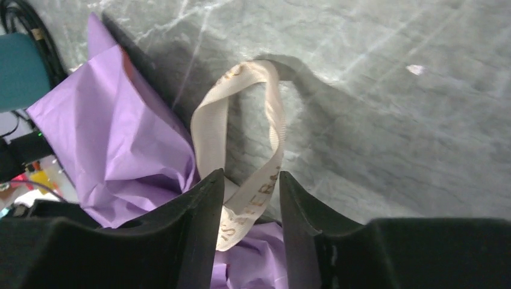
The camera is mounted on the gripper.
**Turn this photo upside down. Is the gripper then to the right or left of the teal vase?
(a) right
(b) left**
(b)

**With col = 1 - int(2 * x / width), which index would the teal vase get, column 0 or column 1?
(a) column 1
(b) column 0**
(a)

